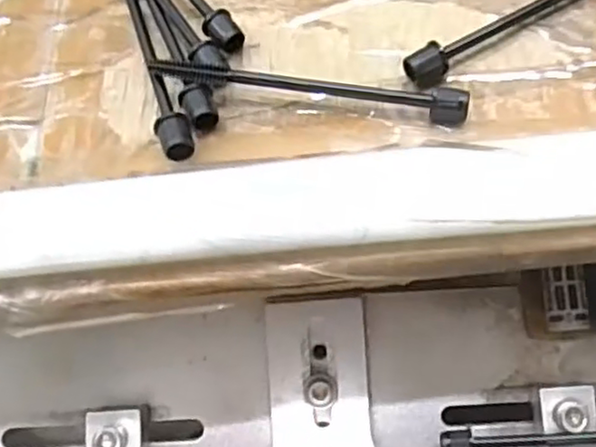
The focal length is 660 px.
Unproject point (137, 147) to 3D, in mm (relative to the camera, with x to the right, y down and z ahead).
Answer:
(-51, -24, 215)

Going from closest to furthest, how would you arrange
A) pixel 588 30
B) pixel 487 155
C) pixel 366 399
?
pixel 487 155
pixel 588 30
pixel 366 399

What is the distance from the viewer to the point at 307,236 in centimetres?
18.3

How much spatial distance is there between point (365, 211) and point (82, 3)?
0.453ft

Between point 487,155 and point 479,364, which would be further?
point 479,364

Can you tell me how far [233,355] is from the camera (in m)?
0.262

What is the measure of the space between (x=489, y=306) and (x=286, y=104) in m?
0.116

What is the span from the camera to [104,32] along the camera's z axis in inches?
9.34

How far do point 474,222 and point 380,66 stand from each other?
0.068 meters

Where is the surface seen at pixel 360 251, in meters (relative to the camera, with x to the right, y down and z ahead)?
(0.018, 0.008, 0.187)

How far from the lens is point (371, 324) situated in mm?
259

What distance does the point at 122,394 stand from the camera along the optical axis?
0.267 m

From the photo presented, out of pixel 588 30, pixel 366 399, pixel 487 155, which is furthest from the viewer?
pixel 366 399

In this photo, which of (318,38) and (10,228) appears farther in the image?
(318,38)

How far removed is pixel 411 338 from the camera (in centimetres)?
25.9

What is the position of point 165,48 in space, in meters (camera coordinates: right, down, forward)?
(-0.044, -0.058, 0.222)

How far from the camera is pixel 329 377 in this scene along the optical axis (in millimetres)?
252

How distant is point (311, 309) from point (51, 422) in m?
0.110

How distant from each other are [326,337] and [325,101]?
9.3 centimetres

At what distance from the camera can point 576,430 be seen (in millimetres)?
232

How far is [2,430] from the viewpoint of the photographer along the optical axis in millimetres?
262

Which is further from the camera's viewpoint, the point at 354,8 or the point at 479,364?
the point at 479,364
